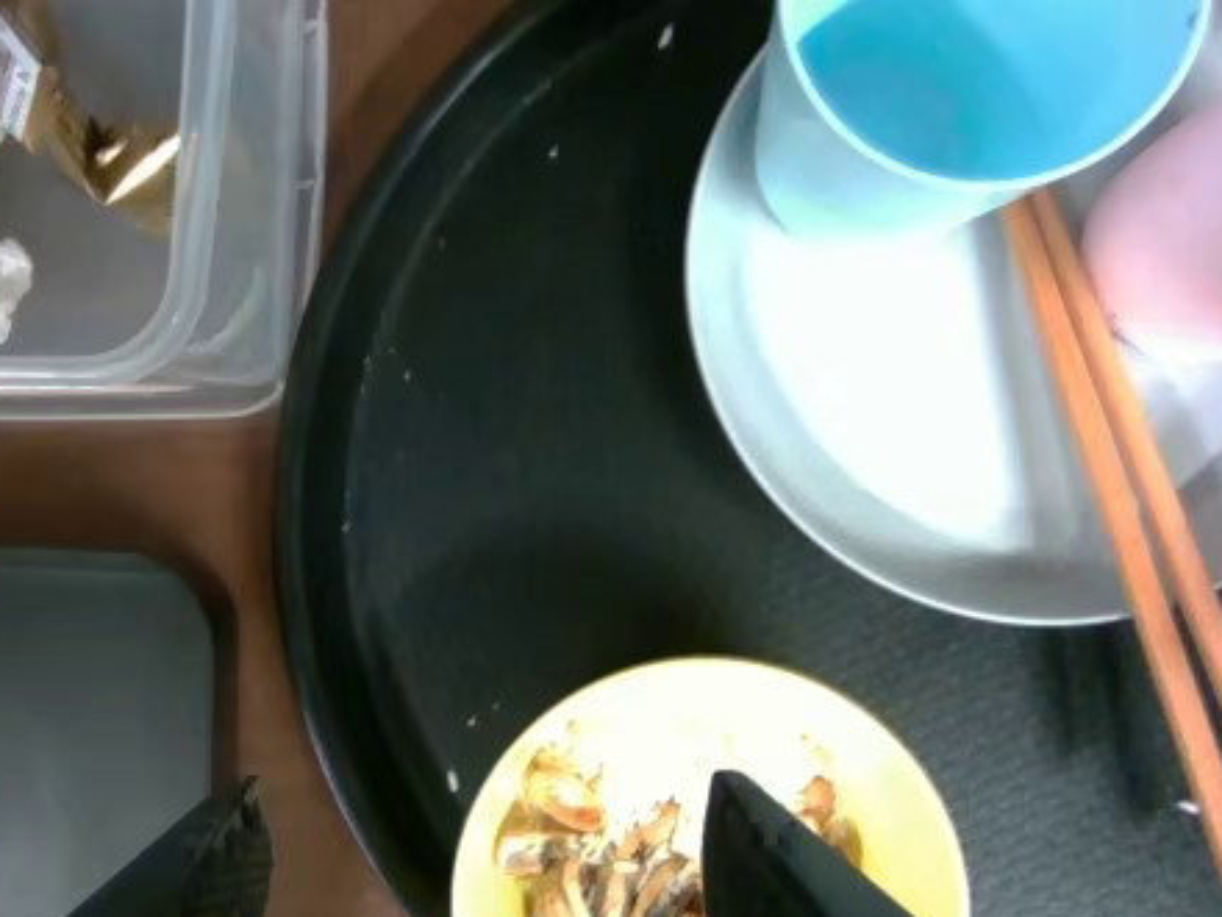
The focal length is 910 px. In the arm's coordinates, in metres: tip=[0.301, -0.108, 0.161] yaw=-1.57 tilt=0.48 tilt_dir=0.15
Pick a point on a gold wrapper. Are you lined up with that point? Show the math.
Gold wrapper: at (51, 126)
Spot straight below the gripper: (535, 630)
Gap right in the picture ≈ -0.124 m
Gap up in the picture ≈ 0.132 m
Picture right, in the arm's axes = (cos(yaw), sin(yaw)) = (cos(-1.57), sin(-1.57)) = (0.001, -1.000)
Picture up, in the arm's axes = (-sin(yaw), cos(yaw)) = (1.000, 0.001)
Move = gap right × picture right + gap up × picture up = -0.124 × (0.001, -1.000) + 0.132 × (1.000, 0.001) = (0.132, 0.124) m
Target = tip + move = (0.301, -0.108) + (0.132, 0.124) = (0.433, 0.016) m
Length of the move = √(0.132² + 0.124²) = 0.181 m
Lined up (within 0.02 m)? 0.181 ≥ 0.02, so no
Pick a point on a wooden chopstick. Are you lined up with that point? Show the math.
Wooden chopstick: at (1217, 640)
Spot straight below the gripper: (535, 630)
Gap right in the picture ≈ 0.168 m
Gap up in the picture ≈ 0.003 m
Picture right, in the arm's axes = (cos(yaw), sin(yaw)) = (cos(-1.57), sin(-1.57)) = (0.001, -1.000)
Picture up, in the arm's axes = (-sin(yaw), cos(yaw)) = (1.000, 0.001)
Move = gap right × picture right + gap up × picture up = 0.168 × (0.001, -1.000) + 0.003 × (1.000, 0.001) = (0.003, -0.168) m
Target = tip + move = (0.301, -0.108) + (0.003, -0.168) = (0.304, -0.276) m
Length of the move = √(0.003² + (-0.168)²) = 0.168 m
Lined up (within 0.02 m)? 0.168 ≥ 0.02, so no
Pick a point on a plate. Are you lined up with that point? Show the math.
Plate: at (876, 379)
Spot straight below the gripper: (535, 630)
Gap right in the picture ≈ 0.095 m
Gap up in the picture ≈ 0.072 m
Picture right, in the arm's axes = (cos(yaw), sin(yaw)) = (cos(-1.57), sin(-1.57)) = (0.001, -1.000)
Picture up, in the arm's axes = (-sin(yaw), cos(yaw)) = (1.000, 0.001)
Move = gap right × picture right + gap up × picture up = 0.095 × (0.001, -1.000) + 0.072 × (1.000, 0.001) = (0.072, -0.095) m
Target = tip + move = (0.301, -0.108) + (0.072, -0.095) = (0.373, -0.203) m
Length of the move = √(0.072² + (-0.095)²) = 0.119 m
Lined up (within 0.02 m)? 0.119 ≥ 0.02, so no
